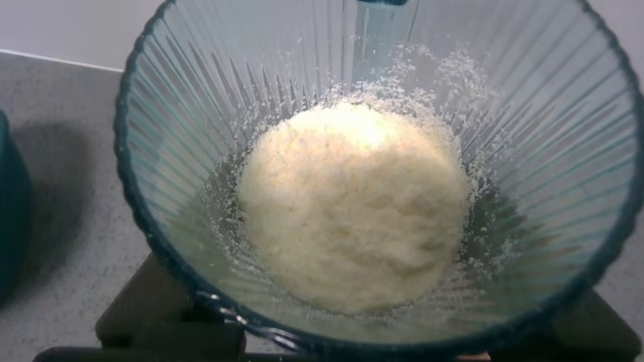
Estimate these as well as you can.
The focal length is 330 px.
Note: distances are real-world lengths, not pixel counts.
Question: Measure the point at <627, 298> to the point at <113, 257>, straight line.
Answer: ~457 mm

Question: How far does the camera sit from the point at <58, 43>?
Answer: ~399 mm

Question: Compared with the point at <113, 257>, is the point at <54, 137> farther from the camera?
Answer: yes

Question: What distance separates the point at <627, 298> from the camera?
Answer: ~285 mm

